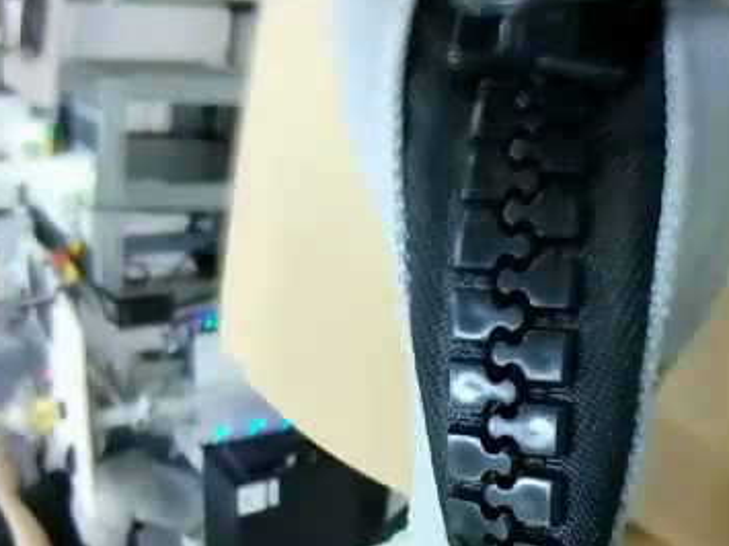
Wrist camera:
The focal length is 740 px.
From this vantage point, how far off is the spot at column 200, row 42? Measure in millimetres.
Approximately 2905 millimetres
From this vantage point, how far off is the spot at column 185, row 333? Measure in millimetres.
Approximately 2052 millimetres
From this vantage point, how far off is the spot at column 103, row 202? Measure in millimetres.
Approximately 1735 millimetres
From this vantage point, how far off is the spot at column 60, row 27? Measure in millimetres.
Approximately 1547 millimetres
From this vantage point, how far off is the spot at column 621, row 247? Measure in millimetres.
Approximately 73 millimetres
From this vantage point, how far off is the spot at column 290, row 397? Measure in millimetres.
Approximately 424 millimetres
